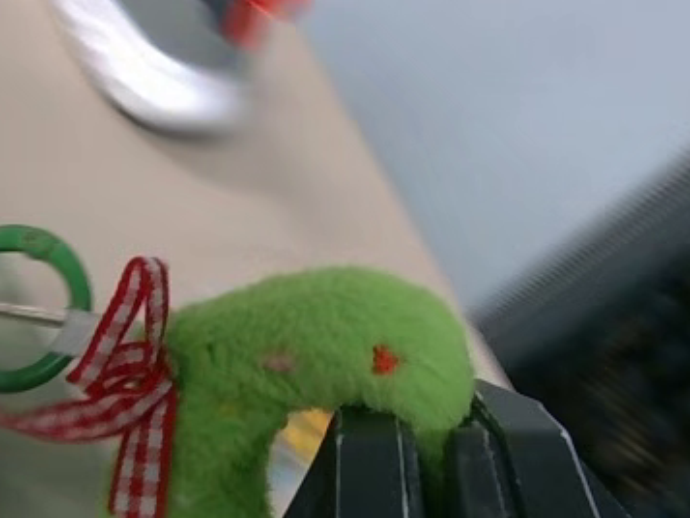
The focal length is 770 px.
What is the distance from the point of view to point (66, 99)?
0.426 m

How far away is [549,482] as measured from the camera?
2.71 inches

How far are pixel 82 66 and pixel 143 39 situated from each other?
44 mm

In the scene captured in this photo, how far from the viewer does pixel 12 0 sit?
44.6cm

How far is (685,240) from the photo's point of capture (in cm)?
73.2

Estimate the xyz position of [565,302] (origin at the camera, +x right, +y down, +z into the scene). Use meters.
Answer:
(0.222, 0.045, 0.769)

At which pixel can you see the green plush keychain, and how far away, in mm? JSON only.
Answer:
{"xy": [261, 451], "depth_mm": 103}

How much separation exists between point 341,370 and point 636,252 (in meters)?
0.702

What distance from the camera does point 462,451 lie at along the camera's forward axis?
7.5cm

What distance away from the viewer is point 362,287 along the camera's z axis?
94 mm

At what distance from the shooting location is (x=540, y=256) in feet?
2.482

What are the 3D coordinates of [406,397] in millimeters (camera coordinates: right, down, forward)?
(7, 15, 81)

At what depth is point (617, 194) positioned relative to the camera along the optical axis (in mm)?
715
